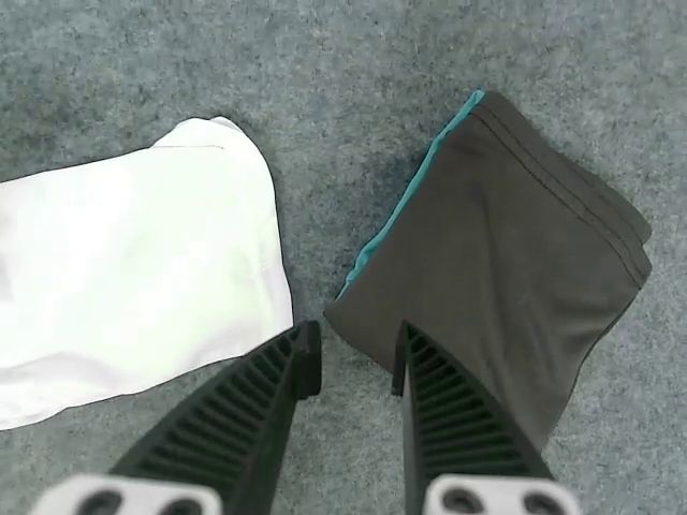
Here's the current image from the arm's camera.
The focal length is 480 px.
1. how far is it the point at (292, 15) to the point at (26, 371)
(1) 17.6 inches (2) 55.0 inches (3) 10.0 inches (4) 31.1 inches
3
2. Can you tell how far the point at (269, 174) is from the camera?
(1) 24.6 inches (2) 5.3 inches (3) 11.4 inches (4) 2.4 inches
3
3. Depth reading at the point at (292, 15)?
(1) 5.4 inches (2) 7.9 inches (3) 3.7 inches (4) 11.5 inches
4
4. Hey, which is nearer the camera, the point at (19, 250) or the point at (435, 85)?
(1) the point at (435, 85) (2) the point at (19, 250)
2
